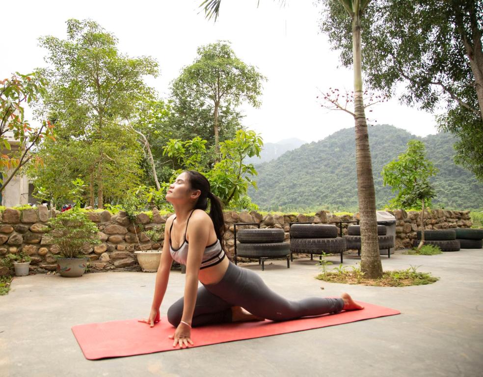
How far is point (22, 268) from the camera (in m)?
5.34
